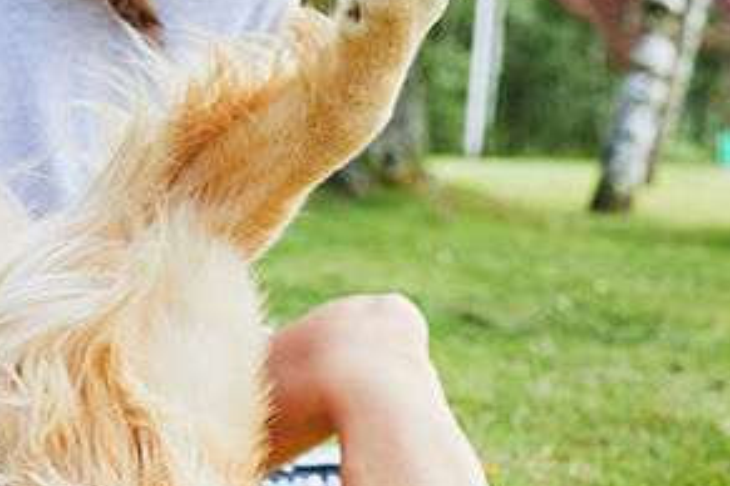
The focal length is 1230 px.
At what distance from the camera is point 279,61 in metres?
2.34

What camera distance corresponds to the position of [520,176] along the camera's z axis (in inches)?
744

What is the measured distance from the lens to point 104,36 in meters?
2.93

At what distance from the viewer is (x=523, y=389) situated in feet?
16.4

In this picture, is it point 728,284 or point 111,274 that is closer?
point 111,274

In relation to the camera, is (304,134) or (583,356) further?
(583,356)

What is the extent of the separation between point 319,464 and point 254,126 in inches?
52.3

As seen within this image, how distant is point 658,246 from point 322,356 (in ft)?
28.8

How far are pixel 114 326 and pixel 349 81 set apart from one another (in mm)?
608

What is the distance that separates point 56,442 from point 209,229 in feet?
1.67

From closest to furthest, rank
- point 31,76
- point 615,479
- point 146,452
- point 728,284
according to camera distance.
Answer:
point 146,452 < point 31,76 < point 615,479 < point 728,284

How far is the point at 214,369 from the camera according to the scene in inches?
86.1

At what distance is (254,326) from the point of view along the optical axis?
2290 mm

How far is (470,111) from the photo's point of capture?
34.3 meters

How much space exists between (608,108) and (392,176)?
1308 inches

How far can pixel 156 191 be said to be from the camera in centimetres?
233

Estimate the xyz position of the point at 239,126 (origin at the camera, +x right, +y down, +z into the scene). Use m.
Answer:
(-0.24, -0.22, 2.33)

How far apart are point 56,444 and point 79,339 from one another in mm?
199

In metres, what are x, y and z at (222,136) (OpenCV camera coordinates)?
(-0.27, -0.20, 2.34)

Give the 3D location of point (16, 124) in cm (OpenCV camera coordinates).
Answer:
(-84, -29, 291)

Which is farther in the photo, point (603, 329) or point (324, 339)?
point (603, 329)

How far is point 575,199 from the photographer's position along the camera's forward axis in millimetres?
15353

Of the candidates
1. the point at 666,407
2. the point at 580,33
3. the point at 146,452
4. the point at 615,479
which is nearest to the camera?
the point at 146,452
